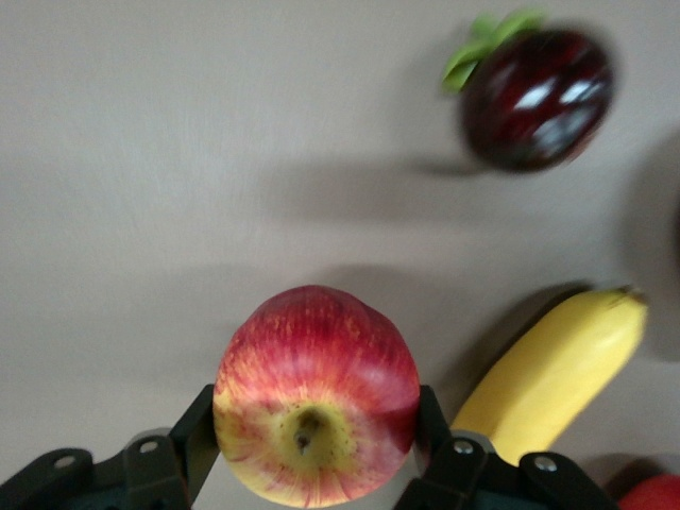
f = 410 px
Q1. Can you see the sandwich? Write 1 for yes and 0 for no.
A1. 0

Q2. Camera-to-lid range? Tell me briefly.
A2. I don't see any lid in this image.

